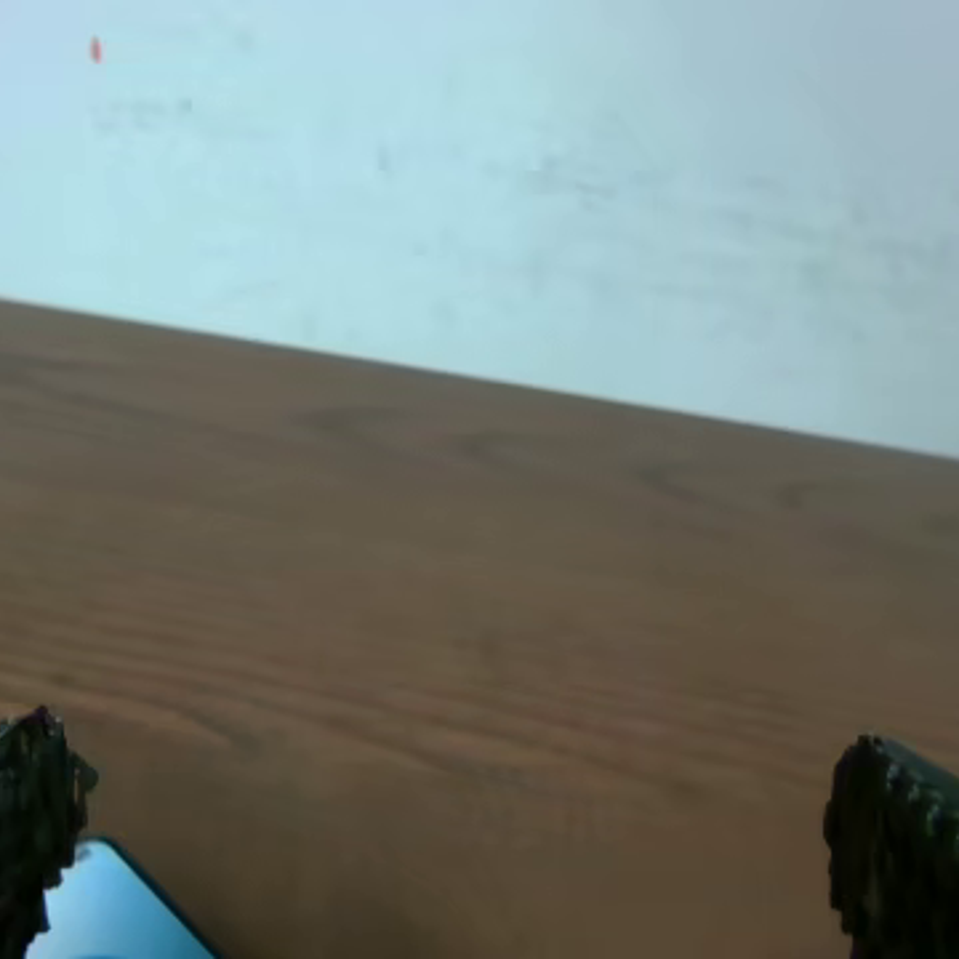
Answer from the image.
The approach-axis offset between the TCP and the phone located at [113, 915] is 8.9 centimetres.
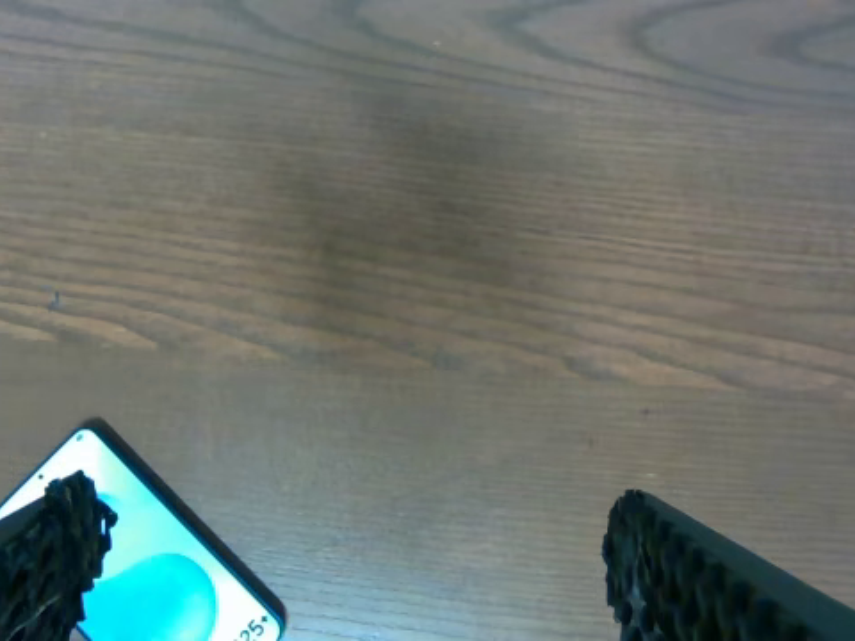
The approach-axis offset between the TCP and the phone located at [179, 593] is 13.5 centimetres.
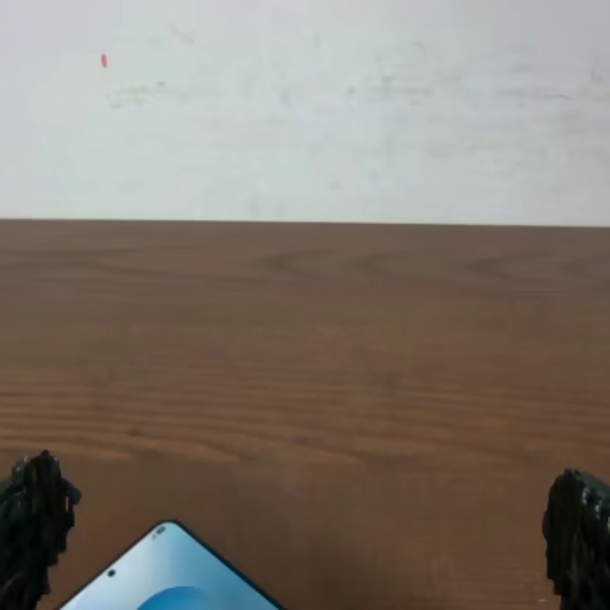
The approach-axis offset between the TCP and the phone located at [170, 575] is 9.9 centimetres.
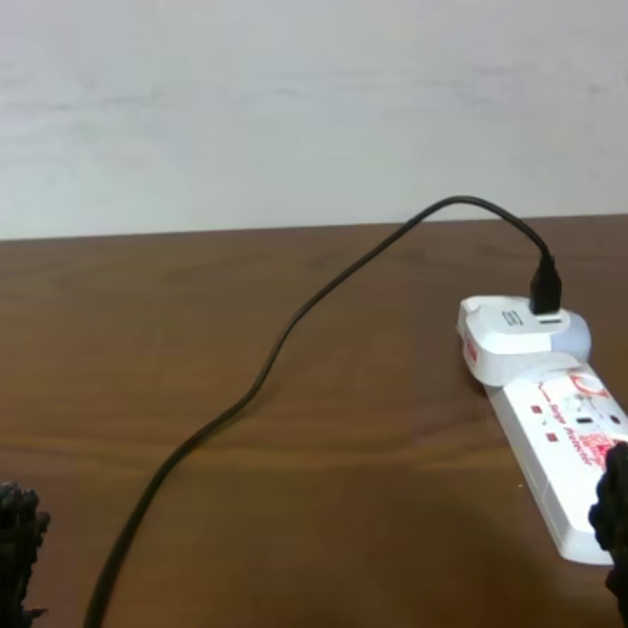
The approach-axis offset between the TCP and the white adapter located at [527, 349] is 21.3 centimetres.
